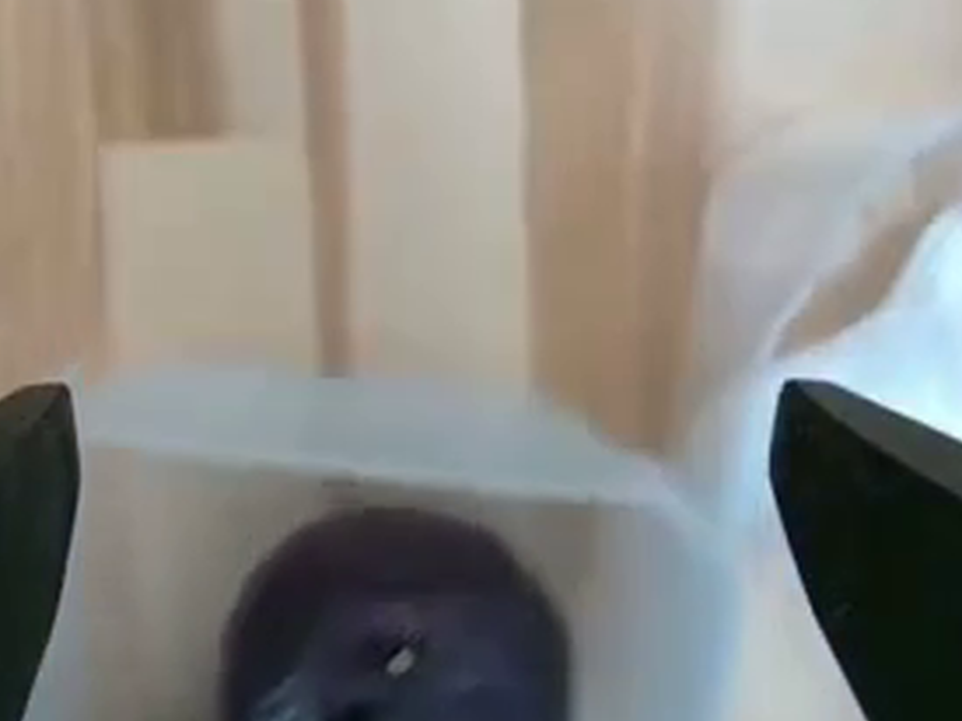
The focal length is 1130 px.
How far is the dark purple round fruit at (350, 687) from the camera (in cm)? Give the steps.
Real size ≈ 6.3 cm
Endpoints: (225, 687), (568, 687)
Size in pixels = 568 - 225 = 343 px
Depth = focal length × real size / size in pixels = 1130 × 6.3 / 343 = 20.8 cm
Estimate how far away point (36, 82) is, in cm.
23.3
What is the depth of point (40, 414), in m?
0.097
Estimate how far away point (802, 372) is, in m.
0.193
